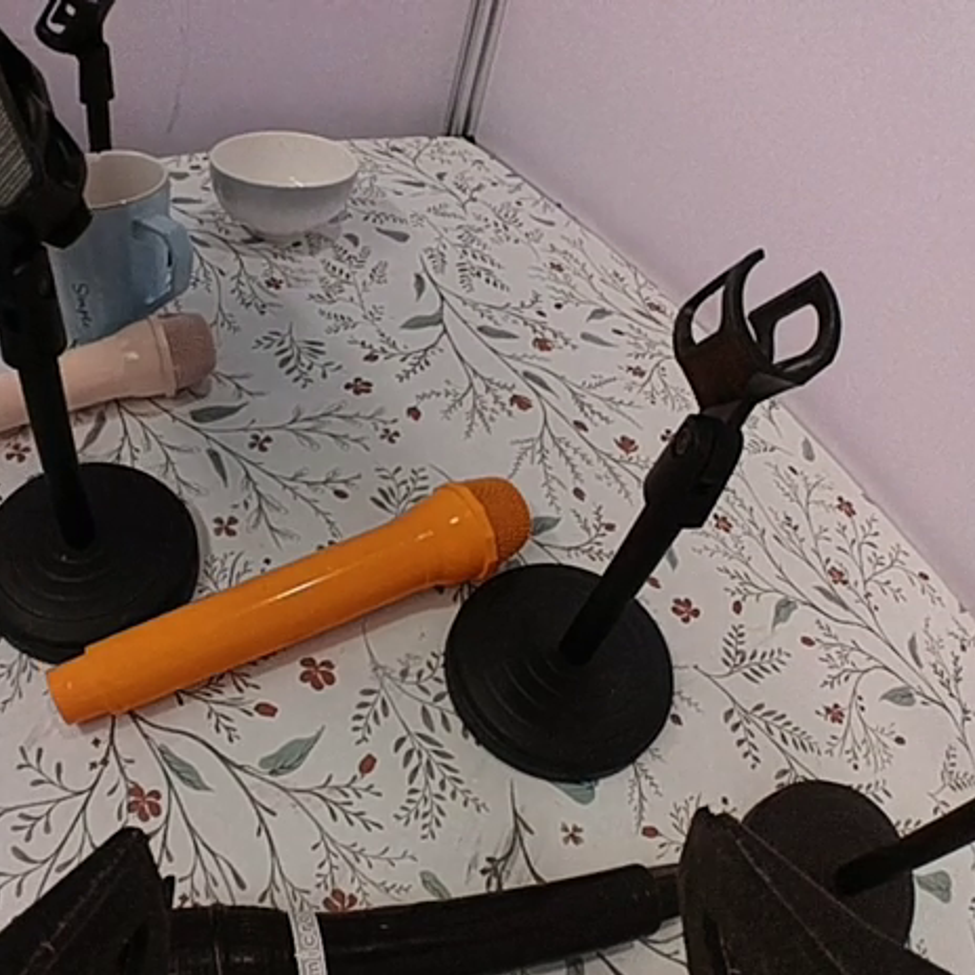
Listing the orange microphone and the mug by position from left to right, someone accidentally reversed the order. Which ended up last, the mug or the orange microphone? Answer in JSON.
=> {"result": "the mug"}
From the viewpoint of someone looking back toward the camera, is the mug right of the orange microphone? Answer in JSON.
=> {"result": "yes"}
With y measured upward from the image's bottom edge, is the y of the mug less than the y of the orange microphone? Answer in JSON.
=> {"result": "no"}
